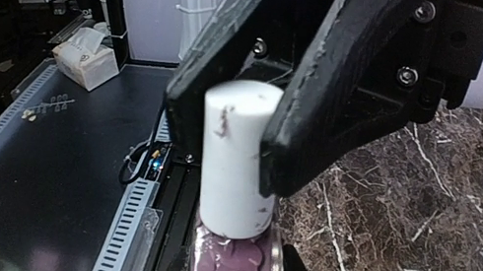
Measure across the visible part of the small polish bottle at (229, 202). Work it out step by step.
Physical size ≈ 1.6 cm
Edges: (200, 202), (275, 202)
Size in the image = 275 − 200 = 75 px
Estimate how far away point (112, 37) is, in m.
0.765
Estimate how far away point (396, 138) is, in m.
0.616
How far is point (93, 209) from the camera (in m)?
0.465
